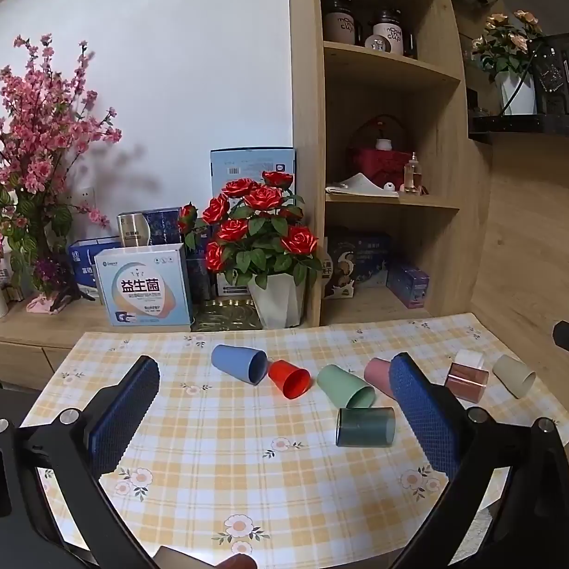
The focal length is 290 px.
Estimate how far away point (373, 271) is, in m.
1.030
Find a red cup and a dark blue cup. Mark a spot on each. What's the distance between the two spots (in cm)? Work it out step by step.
Red cup: pixel (291, 379), depth ≈ 54.7 cm
Dark blue cup: pixel (242, 362), depth ≈ 54.4 cm
Offset across the image ≈ 10.4 cm
Depth offset = 54.7 - 54.4 = 0.3 cm
Straight-line distance = √(offset across the image² + depth offset²) = √(10.4² + 0.3²) = 10.4 cm
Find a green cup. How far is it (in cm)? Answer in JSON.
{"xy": [345, 390], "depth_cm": 46.2}
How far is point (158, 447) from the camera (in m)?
0.398
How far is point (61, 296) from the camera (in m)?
0.911
